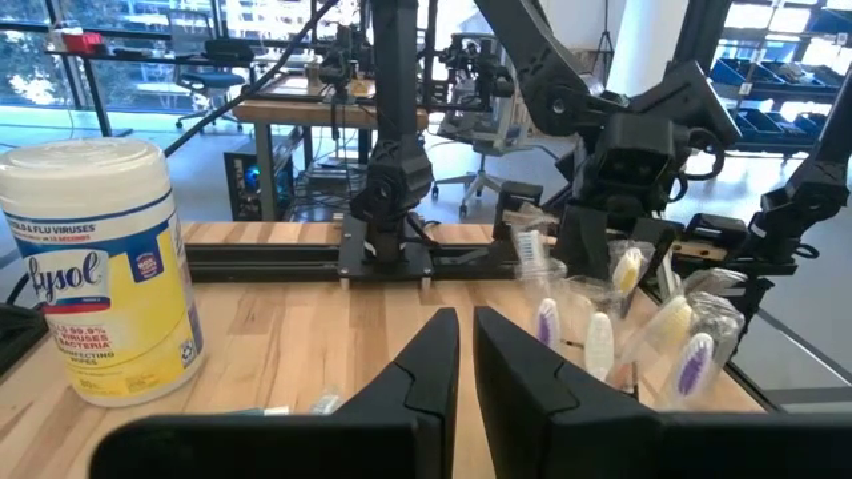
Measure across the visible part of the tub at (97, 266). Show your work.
True size ≈ 22.2 cm
Opposite edges: (74, 141), (130, 404)
Size in pixels = √((130 − 74)² + (404 − 141)²) = 269 px
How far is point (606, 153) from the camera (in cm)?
31.4
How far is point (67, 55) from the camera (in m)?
3.46
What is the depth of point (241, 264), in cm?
57.3
